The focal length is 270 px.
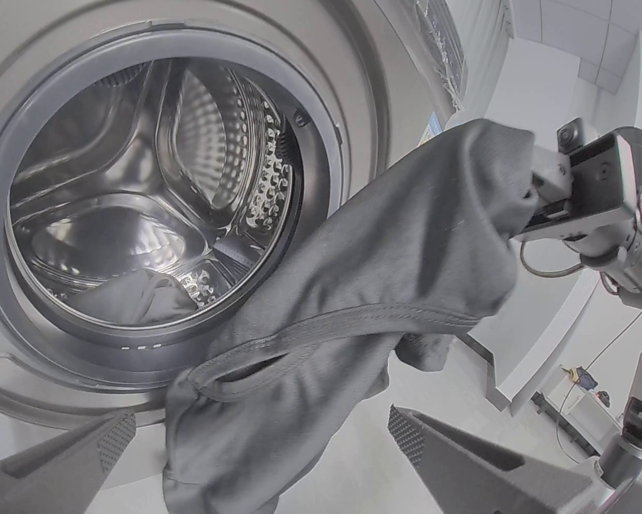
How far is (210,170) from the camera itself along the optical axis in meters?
0.47

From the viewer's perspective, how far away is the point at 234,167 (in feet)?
1.59

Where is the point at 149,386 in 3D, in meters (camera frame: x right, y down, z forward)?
(-0.177, 0.139, 0.227)

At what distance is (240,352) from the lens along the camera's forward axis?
0.14 m

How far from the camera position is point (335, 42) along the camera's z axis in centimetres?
18.8

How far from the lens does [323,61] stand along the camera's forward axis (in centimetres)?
19.3

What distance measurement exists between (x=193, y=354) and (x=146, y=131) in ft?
1.11

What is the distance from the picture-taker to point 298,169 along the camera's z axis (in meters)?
0.30

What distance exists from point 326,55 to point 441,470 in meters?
0.26

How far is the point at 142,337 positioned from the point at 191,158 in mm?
321

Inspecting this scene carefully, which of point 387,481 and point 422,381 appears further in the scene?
point 422,381

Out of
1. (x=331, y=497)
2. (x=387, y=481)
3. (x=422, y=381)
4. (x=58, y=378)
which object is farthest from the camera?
(x=422, y=381)

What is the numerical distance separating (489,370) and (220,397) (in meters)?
2.61

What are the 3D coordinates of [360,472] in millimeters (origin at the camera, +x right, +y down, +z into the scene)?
(133, 566, 603)

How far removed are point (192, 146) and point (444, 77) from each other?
0.39 metres

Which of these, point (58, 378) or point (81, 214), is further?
point (81, 214)

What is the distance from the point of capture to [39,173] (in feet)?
0.80

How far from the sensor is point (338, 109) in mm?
230

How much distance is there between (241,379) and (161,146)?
0.39m

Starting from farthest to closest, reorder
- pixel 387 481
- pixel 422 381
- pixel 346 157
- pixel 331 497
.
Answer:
pixel 422 381
pixel 387 481
pixel 331 497
pixel 346 157

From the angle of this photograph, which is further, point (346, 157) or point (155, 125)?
point (155, 125)

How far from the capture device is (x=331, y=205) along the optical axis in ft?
0.92

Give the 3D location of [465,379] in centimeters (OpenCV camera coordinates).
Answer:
(99.8, 78.5, 165.2)
